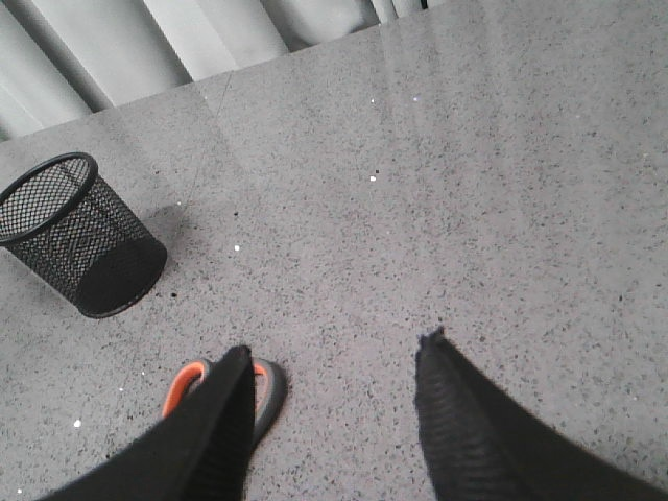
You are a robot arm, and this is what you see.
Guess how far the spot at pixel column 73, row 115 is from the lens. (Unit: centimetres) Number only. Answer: 68.9
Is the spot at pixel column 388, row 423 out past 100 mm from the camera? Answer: yep
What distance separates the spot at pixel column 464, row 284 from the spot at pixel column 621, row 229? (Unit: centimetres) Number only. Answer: 9.1
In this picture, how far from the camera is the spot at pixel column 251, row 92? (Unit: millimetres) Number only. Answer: 565
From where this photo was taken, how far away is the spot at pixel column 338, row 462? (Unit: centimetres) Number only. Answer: 25.7
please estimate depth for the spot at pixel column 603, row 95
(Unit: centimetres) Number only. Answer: 36.6
